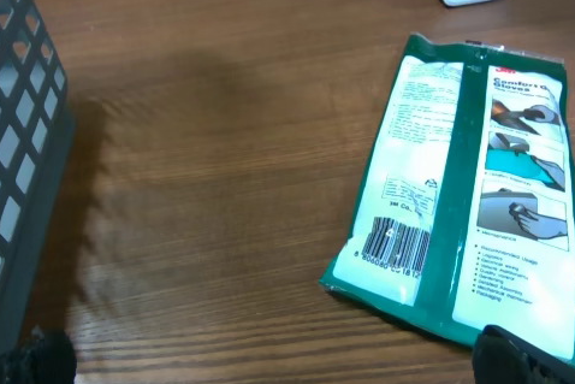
From the lens, the large green packet at <458, 258> is about 227 mm away.
For the fingers to line up with the large green packet at <458, 258>, the hand should shift 106 mm to the right.
